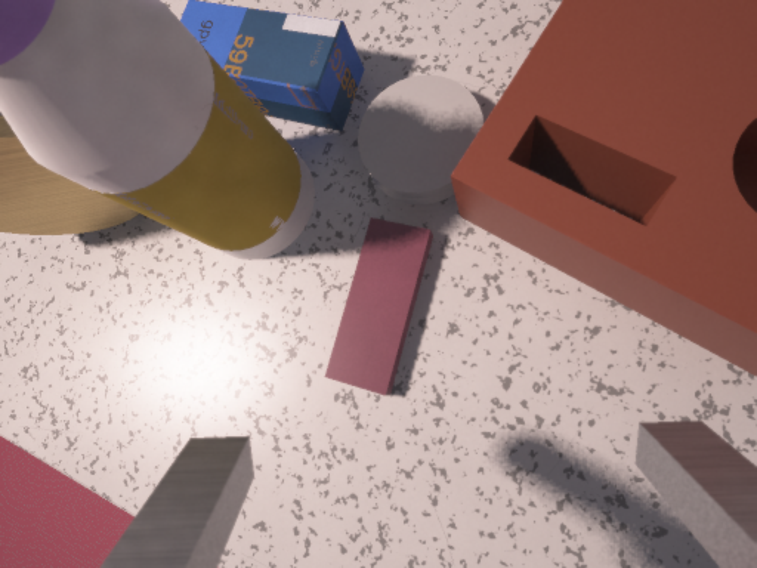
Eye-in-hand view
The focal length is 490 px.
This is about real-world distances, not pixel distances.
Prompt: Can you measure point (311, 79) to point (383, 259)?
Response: About 7.2cm.

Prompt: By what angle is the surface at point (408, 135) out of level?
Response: About 0°.

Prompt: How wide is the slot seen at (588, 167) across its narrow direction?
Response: About 1.7cm.

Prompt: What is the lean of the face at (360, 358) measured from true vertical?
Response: About 90°.

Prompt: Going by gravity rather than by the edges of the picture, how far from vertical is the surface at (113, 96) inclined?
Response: About 28°.

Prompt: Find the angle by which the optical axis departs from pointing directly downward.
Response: About 18°.

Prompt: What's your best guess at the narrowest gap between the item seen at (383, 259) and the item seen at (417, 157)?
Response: About 1.1cm.

